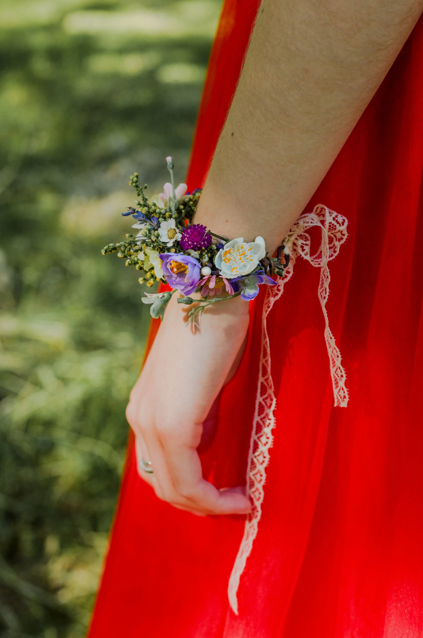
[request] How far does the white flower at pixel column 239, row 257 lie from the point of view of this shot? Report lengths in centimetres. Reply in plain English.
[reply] From where the picture was taken, the white flower at pixel column 239, row 257 is about 44.1 cm away.
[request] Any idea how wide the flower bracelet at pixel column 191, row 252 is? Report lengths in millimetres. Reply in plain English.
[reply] Side to side, the width of the flower bracelet at pixel column 191, row 252 is about 99 mm.
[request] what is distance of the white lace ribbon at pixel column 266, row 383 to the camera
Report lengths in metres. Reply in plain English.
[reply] Relative to the camera, the white lace ribbon at pixel column 266, row 383 sits at a depth of 0.500 m.
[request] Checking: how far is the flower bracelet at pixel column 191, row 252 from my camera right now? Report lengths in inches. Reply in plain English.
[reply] From the viewpoint of this photo, the flower bracelet at pixel column 191, row 252 is 17.9 in away.
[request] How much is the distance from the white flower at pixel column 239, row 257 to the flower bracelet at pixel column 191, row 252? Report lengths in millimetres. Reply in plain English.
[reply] A string stretched from the white flower at pixel column 239, row 257 to the flower bracelet at pixel column 191, row 252 would measure 32 mm.
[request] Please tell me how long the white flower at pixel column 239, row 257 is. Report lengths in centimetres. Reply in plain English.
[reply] In the real world, the longest dimension of the white flower at pixel column 239, row 257 is about 3.0 cm.
